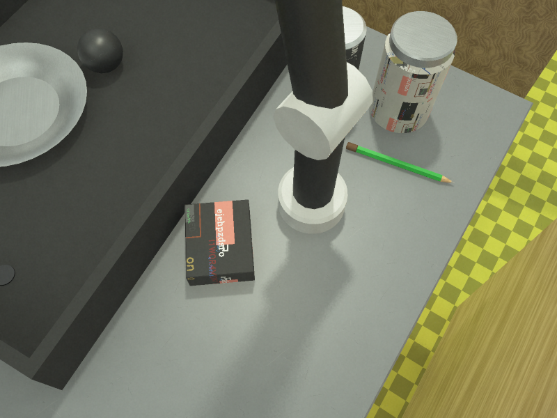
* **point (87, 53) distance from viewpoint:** 66.9 centimeters.
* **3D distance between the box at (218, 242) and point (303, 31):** 27.7 centimeters.
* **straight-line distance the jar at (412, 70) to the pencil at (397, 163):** 12.1 centimeters.
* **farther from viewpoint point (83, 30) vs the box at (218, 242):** Point (83, 30).
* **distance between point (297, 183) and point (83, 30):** 41.6 centimeters.
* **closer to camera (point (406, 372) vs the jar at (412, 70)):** The jar at (412, 70).
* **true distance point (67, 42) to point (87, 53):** 9.3 centimeters.
